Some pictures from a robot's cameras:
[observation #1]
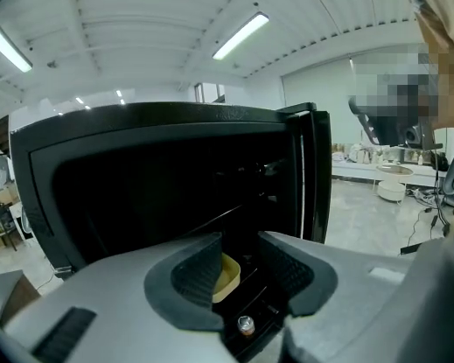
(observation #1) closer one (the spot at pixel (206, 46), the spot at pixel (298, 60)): The spot at pixel (206, 46).
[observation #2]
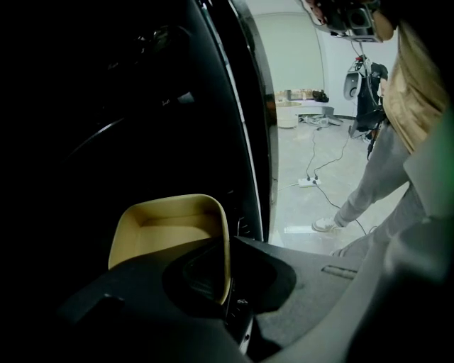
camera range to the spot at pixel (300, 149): 1.26 m.
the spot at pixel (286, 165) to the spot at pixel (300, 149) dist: 0.39 m.
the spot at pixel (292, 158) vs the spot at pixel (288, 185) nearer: The spot at pixel (288, 185).
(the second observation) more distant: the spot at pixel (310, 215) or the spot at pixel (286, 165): The spot at pixel (286, 165).
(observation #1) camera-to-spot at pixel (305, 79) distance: 2.27 m.
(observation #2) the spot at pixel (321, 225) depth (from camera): 0.60 m.
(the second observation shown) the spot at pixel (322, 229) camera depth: 0.58 m.
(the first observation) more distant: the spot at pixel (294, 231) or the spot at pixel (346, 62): The spot at pixel (346, 62).
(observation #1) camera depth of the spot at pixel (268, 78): 2.85 m.
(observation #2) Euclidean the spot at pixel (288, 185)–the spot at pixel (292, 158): 0.46 m.
